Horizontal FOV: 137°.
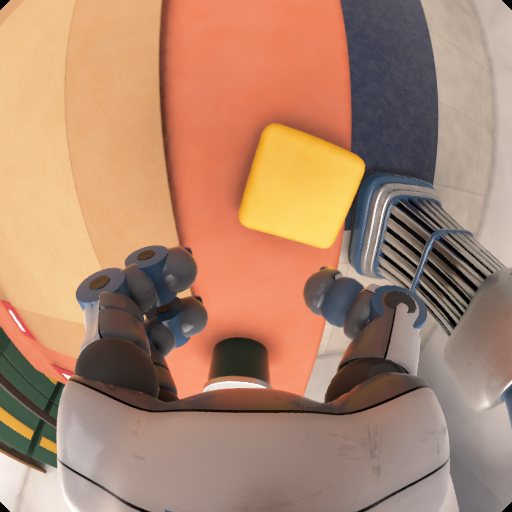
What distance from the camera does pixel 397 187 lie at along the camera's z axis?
29.35 inches

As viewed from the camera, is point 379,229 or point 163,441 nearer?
point 163,441

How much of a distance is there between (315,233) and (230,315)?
0.169 m

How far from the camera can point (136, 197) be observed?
196mm

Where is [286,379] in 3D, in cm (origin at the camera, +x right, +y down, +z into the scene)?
(6.3, 25.3, 38.6)

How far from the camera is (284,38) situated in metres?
0.128

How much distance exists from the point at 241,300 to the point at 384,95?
110.9 cm

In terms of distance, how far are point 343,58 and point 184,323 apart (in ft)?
0.870

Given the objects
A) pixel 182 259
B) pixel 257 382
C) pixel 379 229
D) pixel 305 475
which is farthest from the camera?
pixel 379 229

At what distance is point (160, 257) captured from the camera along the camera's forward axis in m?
0.084

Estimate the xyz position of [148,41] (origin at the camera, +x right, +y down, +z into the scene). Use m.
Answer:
(-0.104, -0.207, 0.112)

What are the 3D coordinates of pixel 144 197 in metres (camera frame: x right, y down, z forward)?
(-0.116, -0.061, 0.197)

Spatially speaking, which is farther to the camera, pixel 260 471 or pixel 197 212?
pixel 197 212

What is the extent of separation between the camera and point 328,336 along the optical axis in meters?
1.451

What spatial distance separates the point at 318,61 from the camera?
14.0 centimetres

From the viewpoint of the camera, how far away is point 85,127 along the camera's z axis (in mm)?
150

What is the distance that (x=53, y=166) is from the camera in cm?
16.5

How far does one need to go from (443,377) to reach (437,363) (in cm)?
16.9

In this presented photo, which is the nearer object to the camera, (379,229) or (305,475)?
(305,475)

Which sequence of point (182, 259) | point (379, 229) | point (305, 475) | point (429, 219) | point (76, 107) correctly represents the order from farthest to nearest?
point (379, 229) → point (429, 219) → point (76, 107) → point (182, 259) → point (305, 475)

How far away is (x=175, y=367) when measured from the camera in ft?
1.207

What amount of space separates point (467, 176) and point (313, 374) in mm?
1797

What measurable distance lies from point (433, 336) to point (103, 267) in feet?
8.144
